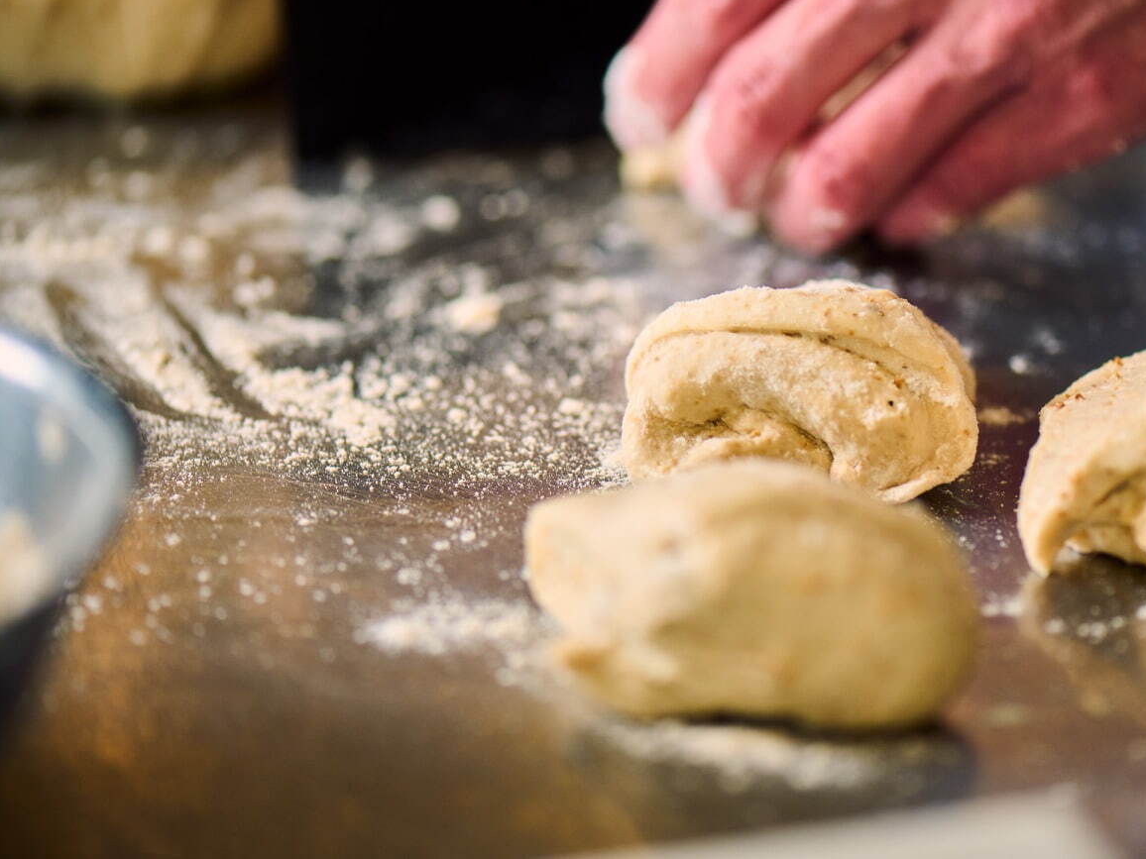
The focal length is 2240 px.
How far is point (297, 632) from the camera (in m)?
0.531
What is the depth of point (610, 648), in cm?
47.7
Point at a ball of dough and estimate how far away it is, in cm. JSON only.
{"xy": [756, 596], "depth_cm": 46.7}
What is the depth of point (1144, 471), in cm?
53.3
